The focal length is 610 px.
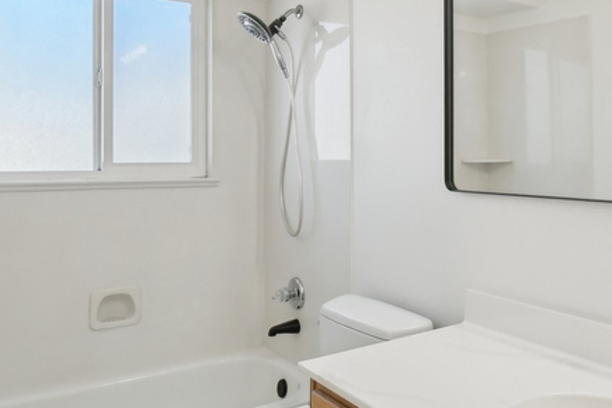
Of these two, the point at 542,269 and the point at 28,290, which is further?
the point at 28,290

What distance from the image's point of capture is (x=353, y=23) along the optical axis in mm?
2325

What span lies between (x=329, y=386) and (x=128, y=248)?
5.76 feet

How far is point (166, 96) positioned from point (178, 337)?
1108mm

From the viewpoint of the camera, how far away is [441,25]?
185cm

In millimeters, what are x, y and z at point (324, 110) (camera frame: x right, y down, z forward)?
(99, -394, 2568)

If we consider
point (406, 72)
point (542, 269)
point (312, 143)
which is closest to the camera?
point (542, 269)

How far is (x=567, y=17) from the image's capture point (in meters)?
1.38

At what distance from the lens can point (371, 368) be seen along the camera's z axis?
1.45 meters

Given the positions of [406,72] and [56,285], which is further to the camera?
[56,285]

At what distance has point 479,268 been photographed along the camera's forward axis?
5.73 ft

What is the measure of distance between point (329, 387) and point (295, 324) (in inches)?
51.1

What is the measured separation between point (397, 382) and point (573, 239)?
1.78 ft

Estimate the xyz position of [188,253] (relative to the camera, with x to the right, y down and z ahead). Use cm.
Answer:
(-49, 21, 308)

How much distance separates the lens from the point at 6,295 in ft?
9.22

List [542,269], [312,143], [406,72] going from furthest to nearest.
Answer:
[312,143], [406,72], [542,269]

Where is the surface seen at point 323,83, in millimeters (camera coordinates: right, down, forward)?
(92, -505, 2571)

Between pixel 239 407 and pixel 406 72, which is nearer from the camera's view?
pixel 406 72

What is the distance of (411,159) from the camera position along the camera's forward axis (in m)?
2.03

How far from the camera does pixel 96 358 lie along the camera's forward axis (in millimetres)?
2941

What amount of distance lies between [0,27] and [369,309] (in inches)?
74.3

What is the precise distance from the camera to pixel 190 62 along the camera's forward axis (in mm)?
3068

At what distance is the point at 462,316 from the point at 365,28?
43.5 inches
